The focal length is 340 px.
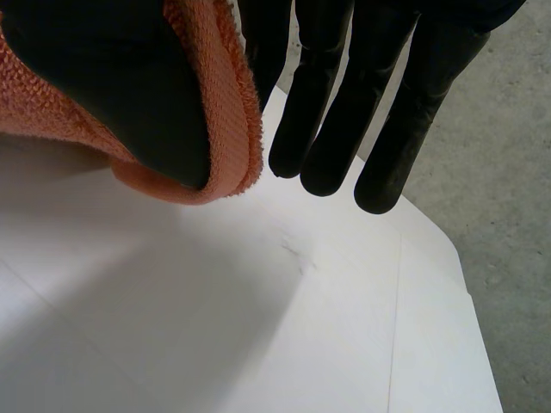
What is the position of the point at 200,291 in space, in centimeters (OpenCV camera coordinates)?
(-4.2, 5.1, 19.7)

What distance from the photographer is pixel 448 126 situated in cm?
54.9

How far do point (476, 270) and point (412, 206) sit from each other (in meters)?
0.172

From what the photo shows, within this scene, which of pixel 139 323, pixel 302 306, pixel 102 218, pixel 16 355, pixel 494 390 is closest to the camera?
pixel 16 355

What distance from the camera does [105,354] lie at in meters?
0.144

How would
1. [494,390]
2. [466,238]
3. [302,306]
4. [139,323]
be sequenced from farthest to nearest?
[466,238] > [494,390] > [302,306] > [139,323]

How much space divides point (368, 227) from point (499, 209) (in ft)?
1.024

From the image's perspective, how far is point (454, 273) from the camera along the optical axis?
0.482 metres

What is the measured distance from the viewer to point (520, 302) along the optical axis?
0.607m

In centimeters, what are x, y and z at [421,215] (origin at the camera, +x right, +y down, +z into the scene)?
(26.1, 2.1, 59.4)

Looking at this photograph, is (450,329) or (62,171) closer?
(62,171)

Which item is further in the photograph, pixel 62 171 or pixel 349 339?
pixel 349 339

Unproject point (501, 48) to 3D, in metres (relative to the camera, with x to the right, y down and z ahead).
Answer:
(0.334, -0.226, 0.490)

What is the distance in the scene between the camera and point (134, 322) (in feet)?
0.531

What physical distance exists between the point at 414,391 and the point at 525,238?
0.465m

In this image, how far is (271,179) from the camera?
34.5cm

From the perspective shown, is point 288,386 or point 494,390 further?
point 494,390

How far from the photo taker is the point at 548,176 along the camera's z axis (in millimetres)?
524

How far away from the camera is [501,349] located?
2.139 feet

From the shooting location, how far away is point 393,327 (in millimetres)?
287

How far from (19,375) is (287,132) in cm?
13.8

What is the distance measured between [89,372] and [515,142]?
2.030ft

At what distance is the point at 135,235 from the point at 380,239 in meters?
0.294
